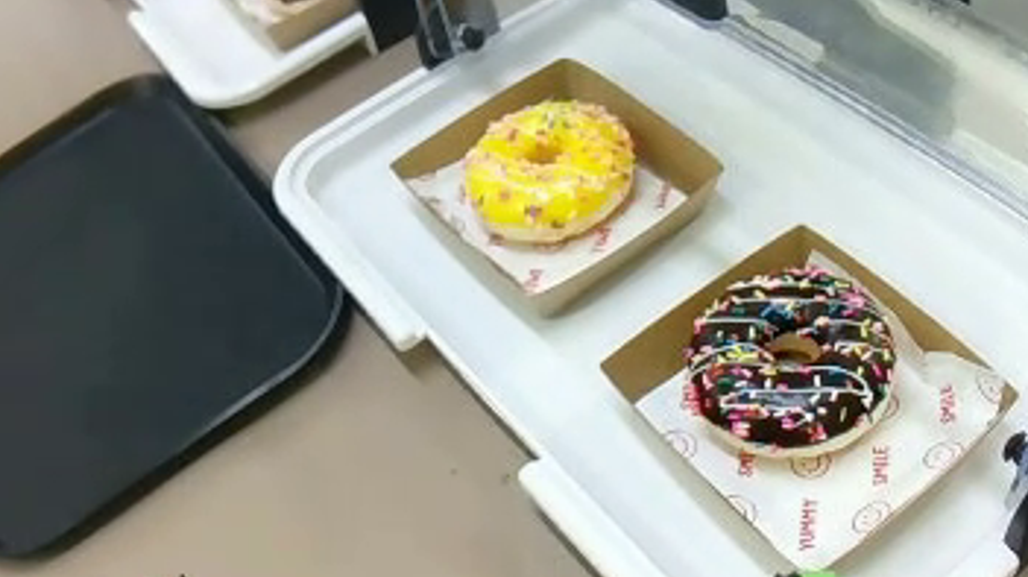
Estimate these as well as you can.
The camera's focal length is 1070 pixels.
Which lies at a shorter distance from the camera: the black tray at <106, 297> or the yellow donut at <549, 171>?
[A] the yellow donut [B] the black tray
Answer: [A] the yellow donut
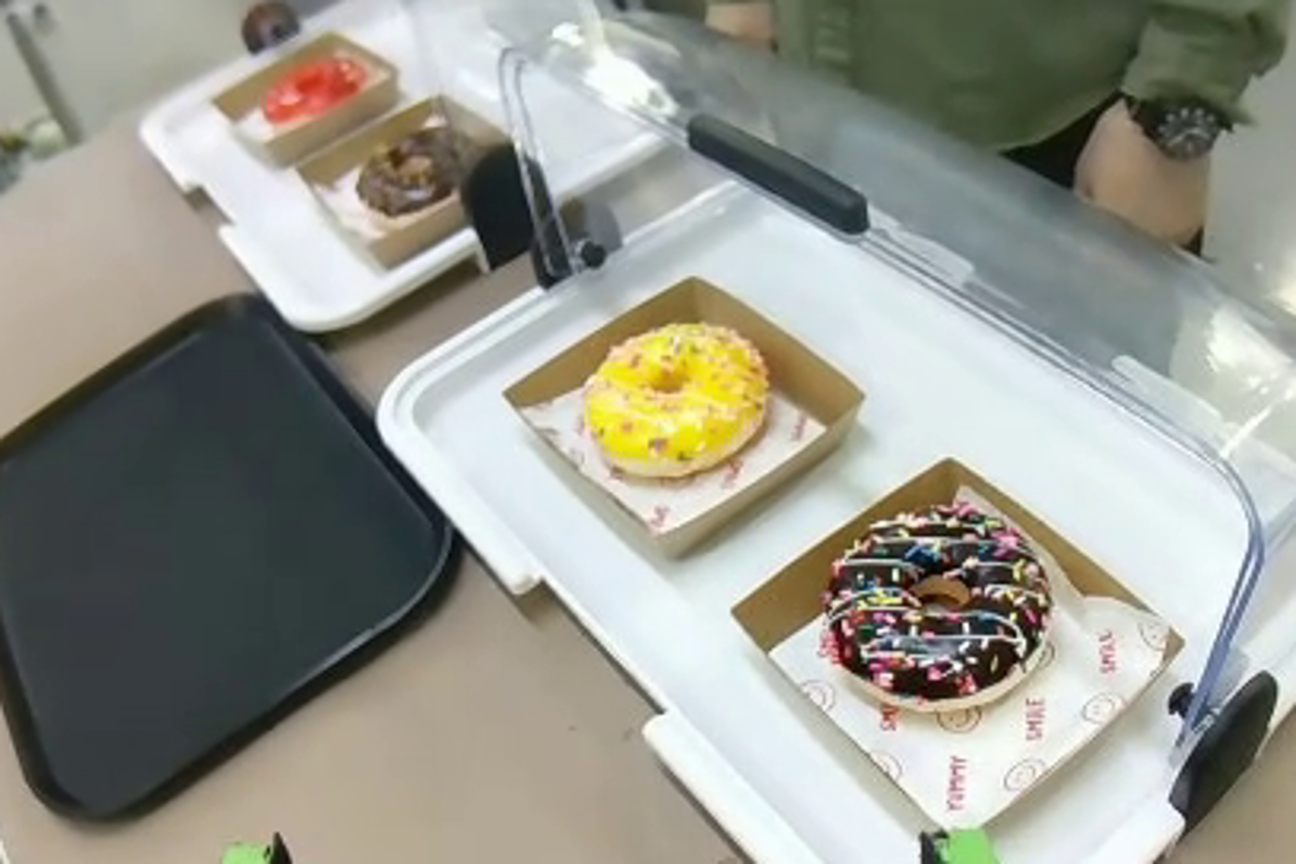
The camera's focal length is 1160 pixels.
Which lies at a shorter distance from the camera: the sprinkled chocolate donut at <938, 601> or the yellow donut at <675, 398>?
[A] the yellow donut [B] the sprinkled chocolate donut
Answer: [B] the sprinkled chocolate donut
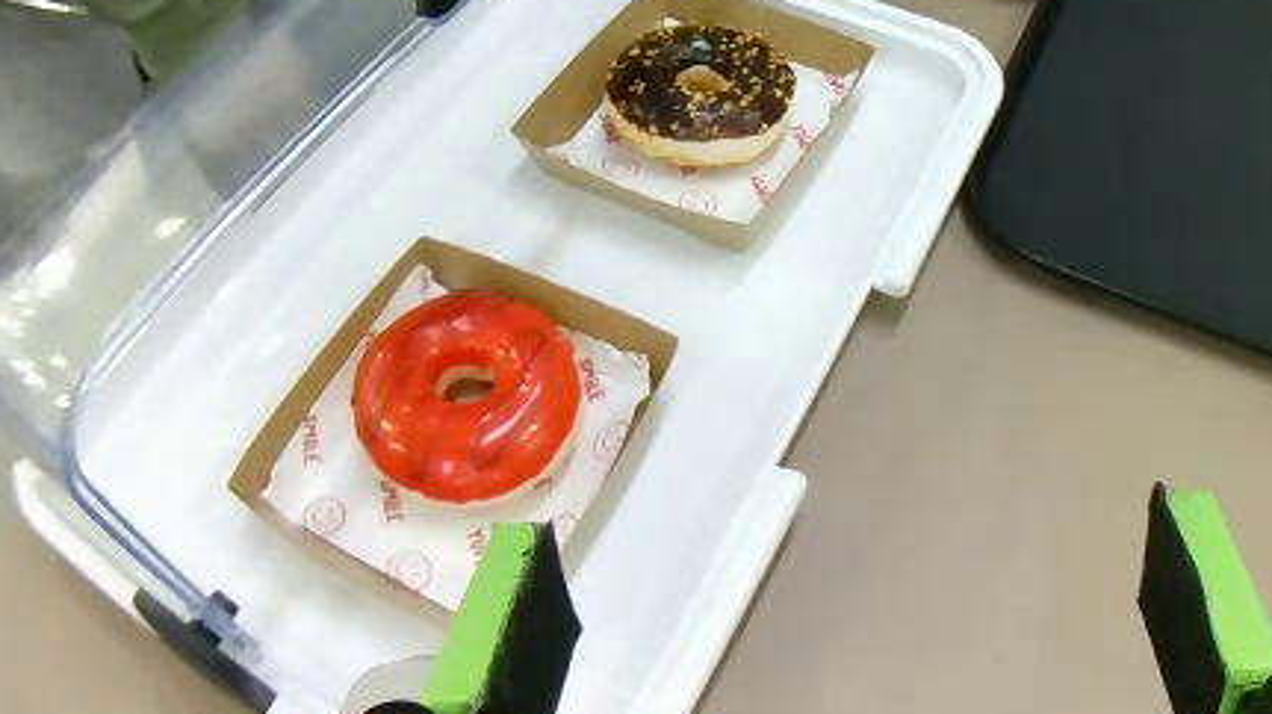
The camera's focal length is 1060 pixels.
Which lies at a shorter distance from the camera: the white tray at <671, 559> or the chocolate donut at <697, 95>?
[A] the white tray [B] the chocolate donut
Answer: [A] the white tray
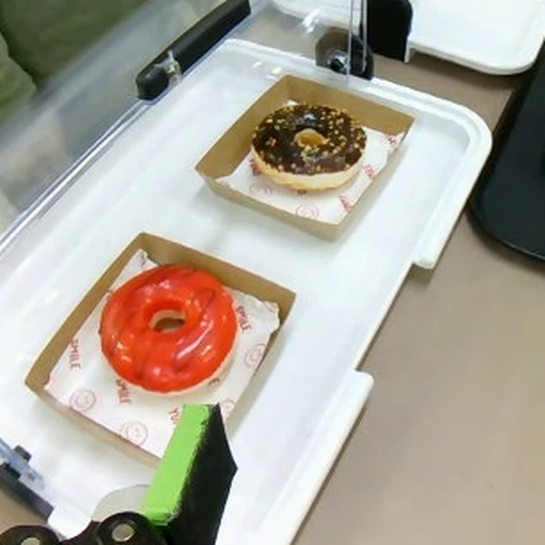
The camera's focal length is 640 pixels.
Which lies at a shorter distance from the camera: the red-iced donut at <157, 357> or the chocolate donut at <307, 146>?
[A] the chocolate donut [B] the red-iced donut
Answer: [B] the red-iced donut
